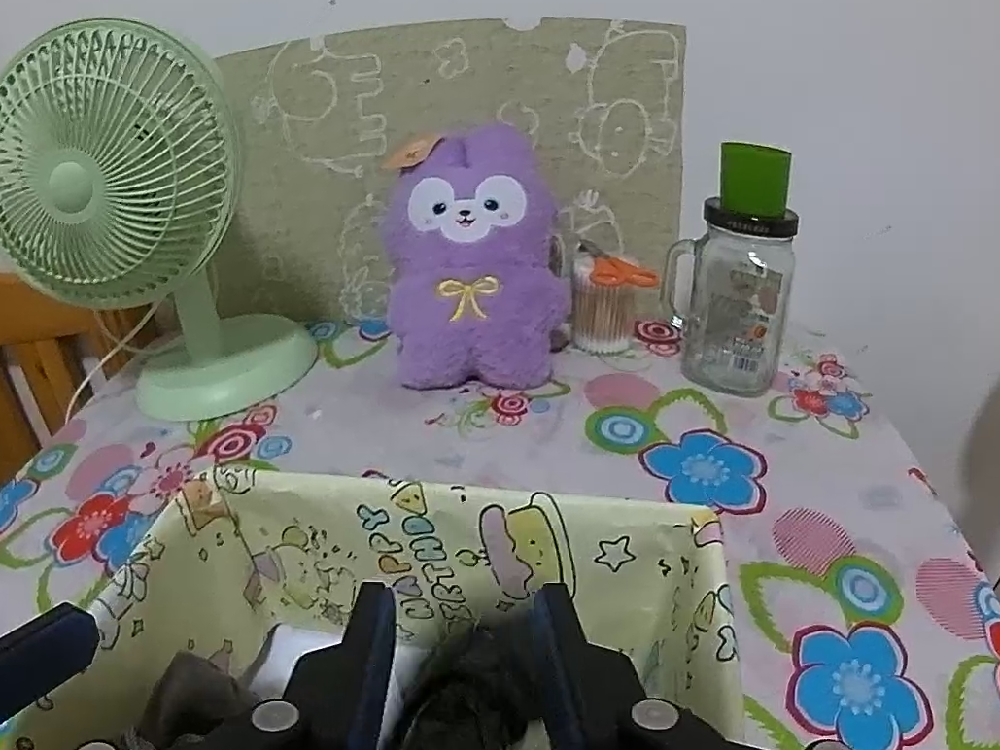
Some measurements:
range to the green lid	33.9 cm
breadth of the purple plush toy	11.8 cm
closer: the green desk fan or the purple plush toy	the green desk fan
